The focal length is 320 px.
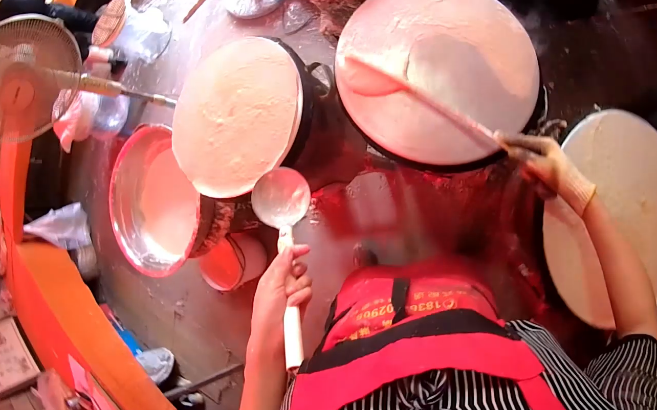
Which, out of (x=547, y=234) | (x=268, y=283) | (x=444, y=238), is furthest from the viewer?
(x=444, y=238)

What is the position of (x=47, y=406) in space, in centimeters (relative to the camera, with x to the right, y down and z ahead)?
(-181.2, 129.9, 107.8)

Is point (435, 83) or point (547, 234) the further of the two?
point (435, 83)

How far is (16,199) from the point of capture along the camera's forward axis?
5.040 ft

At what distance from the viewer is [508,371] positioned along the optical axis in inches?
7.99

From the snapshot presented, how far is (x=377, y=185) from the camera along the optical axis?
1.403 m

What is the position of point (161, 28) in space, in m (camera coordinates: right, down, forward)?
(-1.212, -1.347, 1.842)

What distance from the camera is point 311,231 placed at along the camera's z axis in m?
1.495

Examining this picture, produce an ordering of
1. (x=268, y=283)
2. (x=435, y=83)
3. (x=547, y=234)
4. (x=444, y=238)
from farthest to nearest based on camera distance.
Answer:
(x=444, y=238), (x=435, y=83), (x=547, y=234), (x=268, y=283)

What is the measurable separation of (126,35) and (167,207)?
164.4 centimetres

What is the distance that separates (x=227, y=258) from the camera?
4.429 ft

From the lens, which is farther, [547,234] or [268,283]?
[547,234]

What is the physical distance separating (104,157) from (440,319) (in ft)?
9.124

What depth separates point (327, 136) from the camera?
0.748 meters

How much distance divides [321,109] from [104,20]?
192.6cm

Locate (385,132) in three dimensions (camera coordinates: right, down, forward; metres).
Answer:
(0.100, -0.128, 0.537)

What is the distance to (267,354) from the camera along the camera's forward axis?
0.348 meters

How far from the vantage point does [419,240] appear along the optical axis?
1361 millimetres

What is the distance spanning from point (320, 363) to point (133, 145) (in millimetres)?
1088

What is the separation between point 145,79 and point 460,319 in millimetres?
2524

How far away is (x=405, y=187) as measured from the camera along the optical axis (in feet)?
4.441

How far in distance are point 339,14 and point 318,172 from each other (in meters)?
0.517
